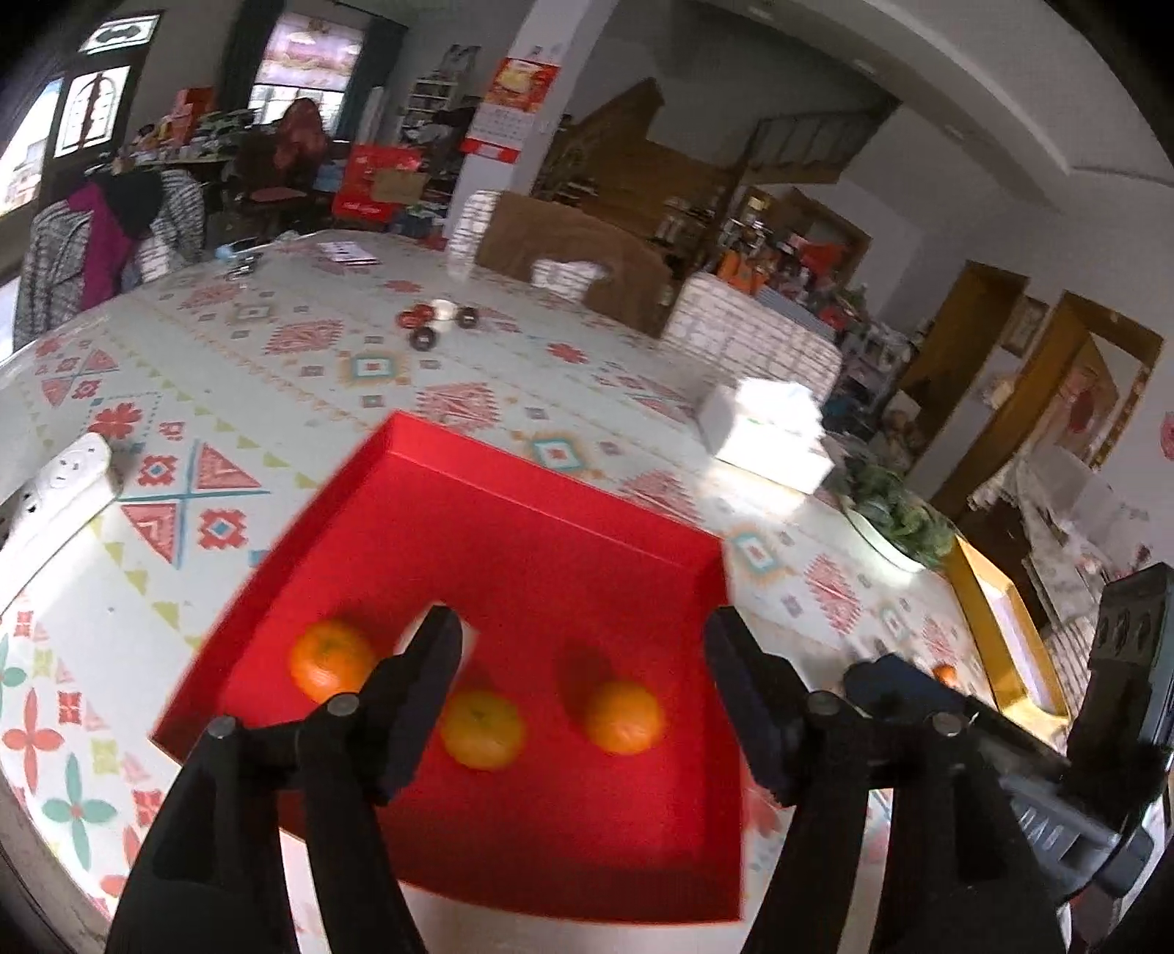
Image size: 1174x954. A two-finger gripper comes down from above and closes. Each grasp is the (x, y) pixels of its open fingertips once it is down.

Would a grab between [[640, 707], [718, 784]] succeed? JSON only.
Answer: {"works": false, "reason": "finger_hits_object"}

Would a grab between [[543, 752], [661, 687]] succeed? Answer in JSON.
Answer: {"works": true}

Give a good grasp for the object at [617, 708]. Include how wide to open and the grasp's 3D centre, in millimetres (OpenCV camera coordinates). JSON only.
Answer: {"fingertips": [[575, 680], [655, 769]], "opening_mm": 59, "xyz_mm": [14, 108, 192]}

